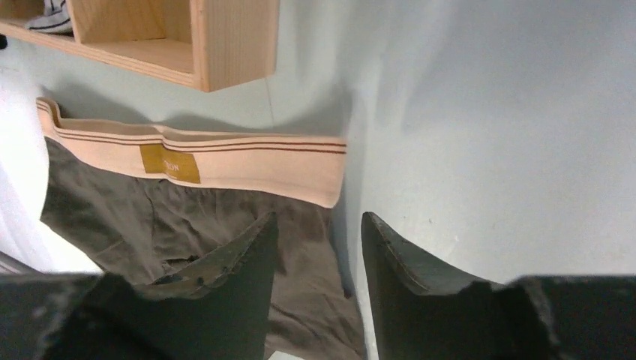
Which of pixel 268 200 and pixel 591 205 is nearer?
pixel 591 205

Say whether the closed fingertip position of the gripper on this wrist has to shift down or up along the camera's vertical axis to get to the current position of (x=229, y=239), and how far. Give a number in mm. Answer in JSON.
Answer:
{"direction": "down", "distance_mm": 28}

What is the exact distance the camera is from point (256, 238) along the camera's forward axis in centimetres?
10.7

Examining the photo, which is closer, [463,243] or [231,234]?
[463,243]

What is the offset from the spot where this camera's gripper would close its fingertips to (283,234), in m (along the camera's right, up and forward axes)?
(-0.025, -0.019, 0.071)

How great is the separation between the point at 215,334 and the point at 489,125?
0.137 m

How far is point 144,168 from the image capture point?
0.247 metres

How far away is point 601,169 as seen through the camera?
0.133 meters

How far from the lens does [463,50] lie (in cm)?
13.6

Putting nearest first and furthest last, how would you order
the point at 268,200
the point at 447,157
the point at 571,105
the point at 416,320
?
the point at 416,320, the point at 571,105, the point at 447,157, the point at 268,200

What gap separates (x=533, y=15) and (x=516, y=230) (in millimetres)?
96

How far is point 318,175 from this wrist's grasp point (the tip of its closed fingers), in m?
0.043

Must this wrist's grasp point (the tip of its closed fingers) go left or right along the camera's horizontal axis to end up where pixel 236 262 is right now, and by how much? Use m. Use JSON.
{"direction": "left", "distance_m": 0.022}

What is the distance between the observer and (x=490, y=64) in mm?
134

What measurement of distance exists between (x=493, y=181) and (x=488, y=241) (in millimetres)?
34

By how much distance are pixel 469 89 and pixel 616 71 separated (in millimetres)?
50

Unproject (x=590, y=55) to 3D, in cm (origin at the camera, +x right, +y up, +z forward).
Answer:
(10.1, 4.7, 12.0)

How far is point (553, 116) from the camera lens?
132mm

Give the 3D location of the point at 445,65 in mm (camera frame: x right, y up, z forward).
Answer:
(55, 51, 142)

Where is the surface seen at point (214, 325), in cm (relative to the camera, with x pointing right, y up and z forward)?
(-2.1, -2.8, 6.3)

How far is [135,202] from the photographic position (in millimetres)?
278

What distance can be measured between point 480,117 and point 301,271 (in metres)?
0.153

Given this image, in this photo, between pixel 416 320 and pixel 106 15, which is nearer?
pixel 416 320

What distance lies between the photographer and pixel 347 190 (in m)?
0.191

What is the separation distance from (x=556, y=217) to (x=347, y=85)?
0.117 m

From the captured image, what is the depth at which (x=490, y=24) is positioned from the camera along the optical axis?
0.422ft

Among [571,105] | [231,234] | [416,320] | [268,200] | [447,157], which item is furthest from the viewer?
[231,234]
